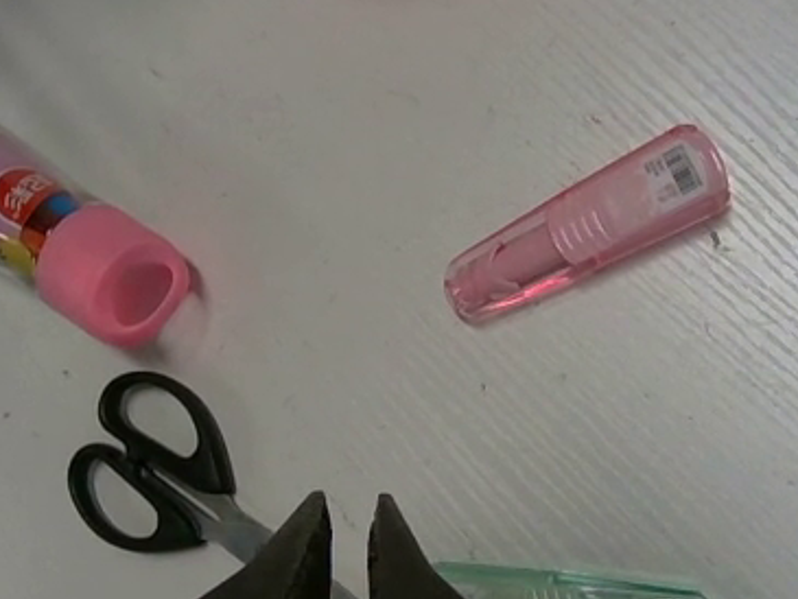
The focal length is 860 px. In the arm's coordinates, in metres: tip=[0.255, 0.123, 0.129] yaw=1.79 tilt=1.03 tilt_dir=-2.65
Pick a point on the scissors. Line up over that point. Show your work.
Scissors: pixel (193, 488)
Where the gripper would land: (522, 508)
Offset right in the picture ≈ -0.118 m
Offset up in the picture ≈ 0.005 m
Picture right, in the arm's axes = (cos(yaw), sin(yaw)) = (cos(1.79), sin(1.79)) = (-0.217, 0.976)
Picture up, in the arm's axes = (-sin(yaw), cos(yaw)) = (-0.976, -0.217)
Move = offset right · picture right + offset up · picture up = -0.118 · (-0.217, 0.976) + 0.005 · (-0.976, -0.217) = (0.021, -0.116) m
Target = tip + move = (0.255, 0.123) + (0.021, -0.116) = (0.276, 0.007) m
Distance to move = √(0.021² + (-0.116)²) = 0.118 m
Lined up before the move (within 0.02 m)? 0.118 ≥ 0.02, so no
